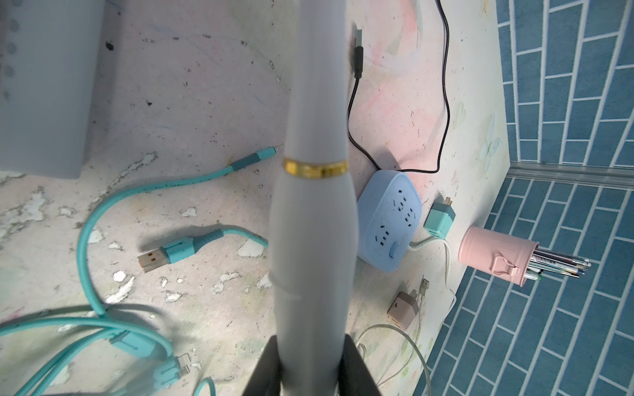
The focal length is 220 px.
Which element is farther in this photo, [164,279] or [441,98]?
[441,98]

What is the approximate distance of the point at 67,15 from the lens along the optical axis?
0.095 metres

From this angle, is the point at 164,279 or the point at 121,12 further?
the point at 164,279

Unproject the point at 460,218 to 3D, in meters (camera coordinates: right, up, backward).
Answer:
(0.316, -0.012, -0.466)

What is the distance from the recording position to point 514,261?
0.442 m

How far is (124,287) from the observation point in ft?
0.439

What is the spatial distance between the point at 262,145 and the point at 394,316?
1.059 ft

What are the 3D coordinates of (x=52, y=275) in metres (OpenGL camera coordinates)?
(-0.132, -0.030, -0.113)

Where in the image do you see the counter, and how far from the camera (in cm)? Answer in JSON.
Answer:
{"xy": [205, 85], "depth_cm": 13.4}

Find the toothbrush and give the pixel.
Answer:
[312, 223]

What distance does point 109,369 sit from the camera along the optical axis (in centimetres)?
13.9

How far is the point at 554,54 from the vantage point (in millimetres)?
375

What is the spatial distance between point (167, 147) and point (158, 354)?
12.7 cm

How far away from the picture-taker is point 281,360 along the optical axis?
7.7 cm

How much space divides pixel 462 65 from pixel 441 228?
0.224 m

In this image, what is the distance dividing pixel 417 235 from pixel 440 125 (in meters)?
0.160

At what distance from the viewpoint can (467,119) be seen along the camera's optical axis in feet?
1.220

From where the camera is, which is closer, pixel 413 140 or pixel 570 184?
pixel 413 140

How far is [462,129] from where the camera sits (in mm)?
368
